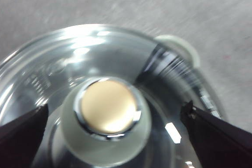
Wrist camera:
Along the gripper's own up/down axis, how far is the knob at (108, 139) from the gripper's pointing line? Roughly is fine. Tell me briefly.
About 2 cm down.

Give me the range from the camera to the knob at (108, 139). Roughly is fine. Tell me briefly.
Somewhere near 13 cm.

